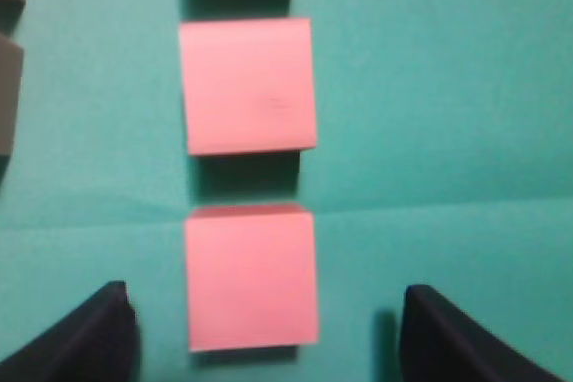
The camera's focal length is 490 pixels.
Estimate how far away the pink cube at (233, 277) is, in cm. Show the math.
Real size: about 2.9 cm
Edges: (188, 280), (315, 273)
Size in the image = sqrt((315 - 188)^2 + (280 - 273)^2) = 127 px
Distance = focal length * real size / size in the image = 490 * 2.9 / 127 = 11.2 cm
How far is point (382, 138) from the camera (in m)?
0.14
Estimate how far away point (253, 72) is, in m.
0.11
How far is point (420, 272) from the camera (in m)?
0.15
